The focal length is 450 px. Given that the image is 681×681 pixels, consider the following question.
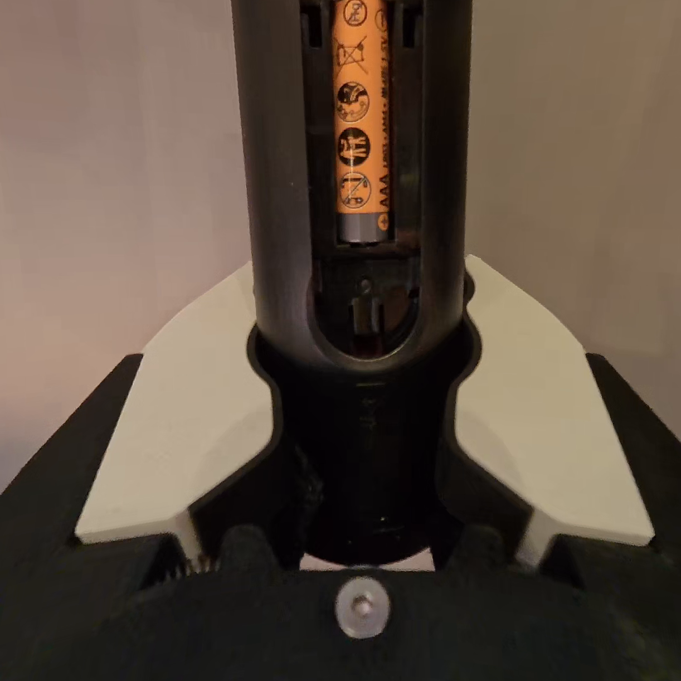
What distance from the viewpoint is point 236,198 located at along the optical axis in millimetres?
162

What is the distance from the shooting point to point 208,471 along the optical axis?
0.071 meters

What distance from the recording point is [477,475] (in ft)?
0.225

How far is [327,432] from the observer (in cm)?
9.2

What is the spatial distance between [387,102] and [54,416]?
0.630 ft

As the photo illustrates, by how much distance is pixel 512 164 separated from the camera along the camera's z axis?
157 mm

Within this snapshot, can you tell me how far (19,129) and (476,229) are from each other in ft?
0.538

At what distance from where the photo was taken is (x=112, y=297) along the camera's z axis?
0.582 feet

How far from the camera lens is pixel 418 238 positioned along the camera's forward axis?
0.269 ft

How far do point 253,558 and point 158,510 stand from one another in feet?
0.053

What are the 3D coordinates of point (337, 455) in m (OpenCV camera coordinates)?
(0.000, 0.022, 0.093)

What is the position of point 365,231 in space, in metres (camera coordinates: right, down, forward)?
(0.005, -0.021, 0.081)

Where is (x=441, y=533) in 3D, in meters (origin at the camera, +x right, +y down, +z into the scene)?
(0.022, 0.040, 0.098)

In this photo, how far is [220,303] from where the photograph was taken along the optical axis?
0.348 ft

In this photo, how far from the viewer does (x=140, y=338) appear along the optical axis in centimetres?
18.5
